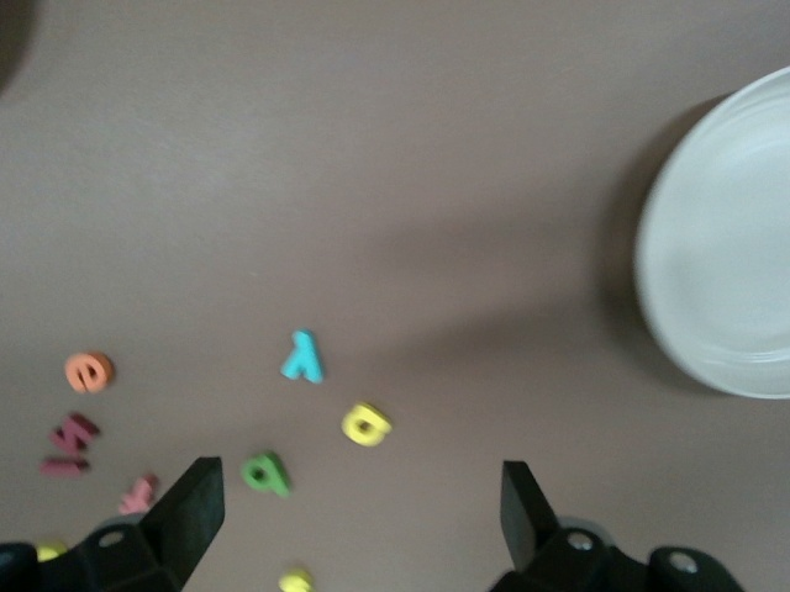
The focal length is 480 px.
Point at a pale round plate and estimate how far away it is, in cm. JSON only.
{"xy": [711, 253], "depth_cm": 29.6}
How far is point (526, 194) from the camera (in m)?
0.294
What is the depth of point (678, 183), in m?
0.283
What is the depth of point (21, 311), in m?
0.310
